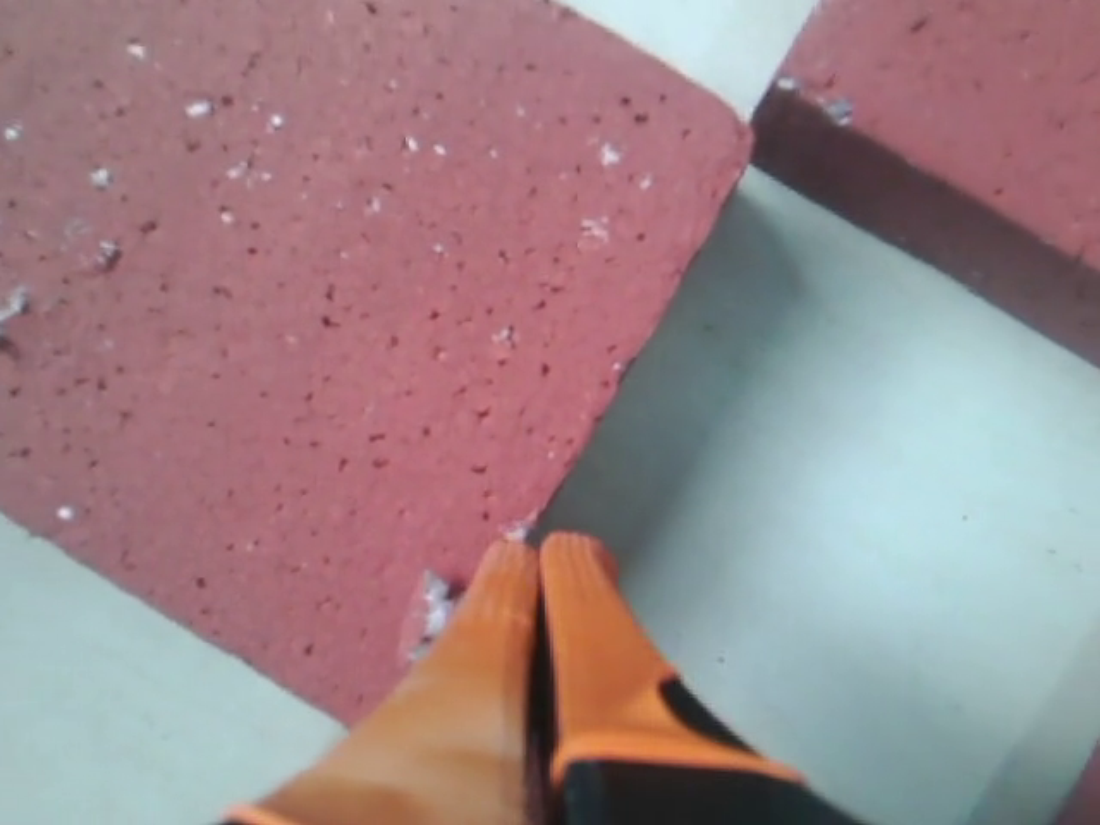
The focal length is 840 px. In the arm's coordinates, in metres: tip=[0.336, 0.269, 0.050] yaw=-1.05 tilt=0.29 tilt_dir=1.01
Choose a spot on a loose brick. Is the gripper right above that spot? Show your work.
Loose brick: at (311, 310)
Spot straight below the gripper: (581, 494)
Gap right in the image ~ -0.042 m
Gap up in the image ~ 0.040 m
Image right, in the arm's axes = (cos(yaw), sin(yaw)) = (cos(-1.05), sin(-1.05)) = (0.498, -0.867)
Image up, in the arm's axes = (-sin(yaw), cos(yaw)) = (0.867, 0.498)
Move = gap right * image right + gap up * image up = -0.042 * (0.498, -0.867) + 0.040 * (0.867, 0.498) = (0.014, 0.056) m
Goal = tip + move = (0.336, 0.269) + (0.014, 0.056) = (0.350, 0.325) m
Length of the move = sqrt(0.014**2 + 0.056**2) = 0.058 m
Lined up (within 0.02 m)? 0.058 >= 0.02, so no
